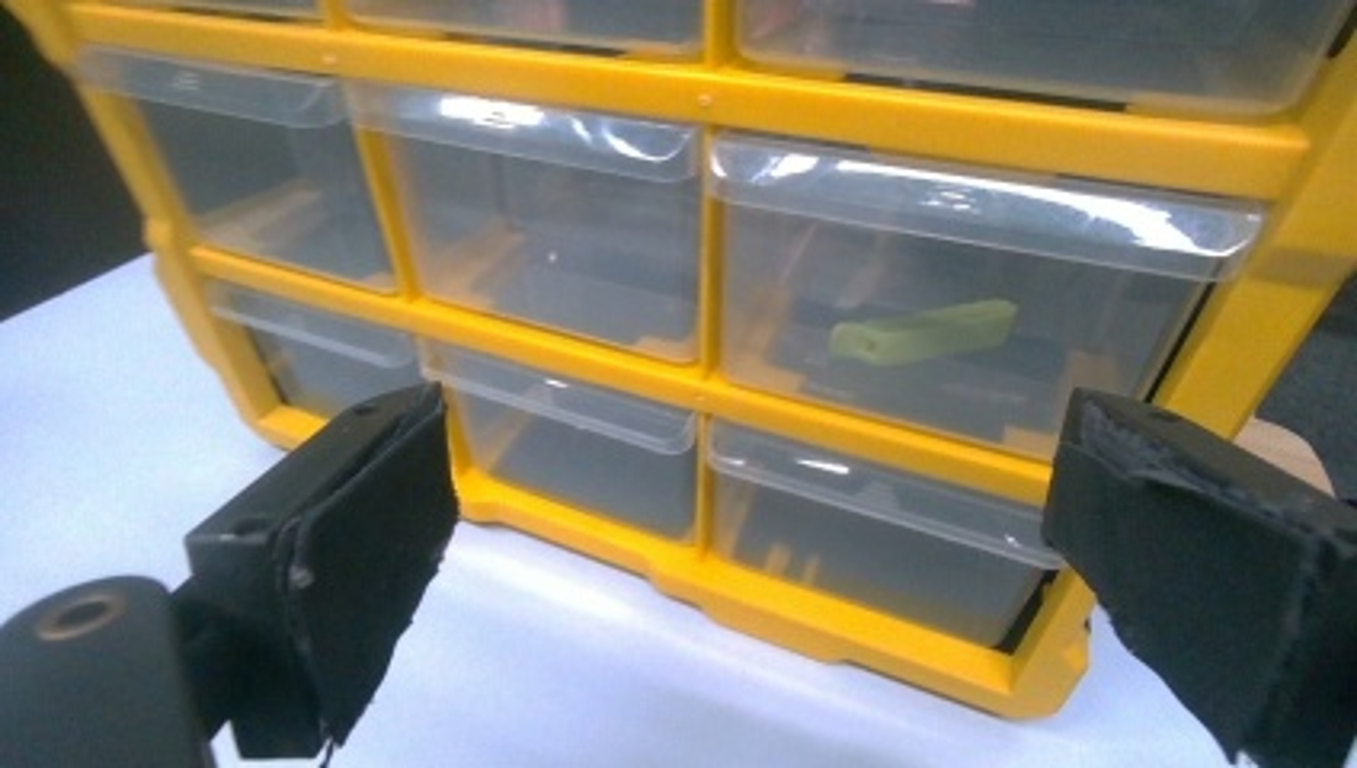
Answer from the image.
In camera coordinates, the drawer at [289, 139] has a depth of 24.1 centimeters.
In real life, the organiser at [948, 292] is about 11.0 centimeters long.
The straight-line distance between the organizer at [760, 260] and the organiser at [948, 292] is 5.0 centimeters.
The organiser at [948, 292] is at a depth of 17.5 centimeters.
